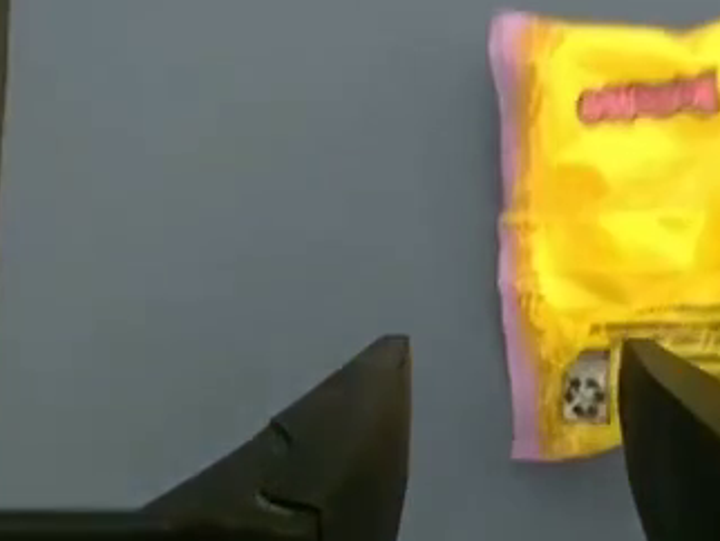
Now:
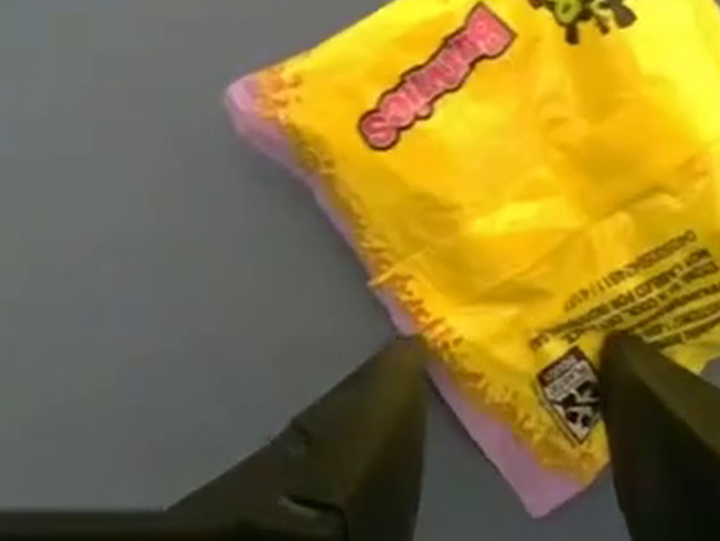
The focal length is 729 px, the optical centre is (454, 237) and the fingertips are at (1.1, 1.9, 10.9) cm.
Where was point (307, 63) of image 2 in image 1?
[573, 32]
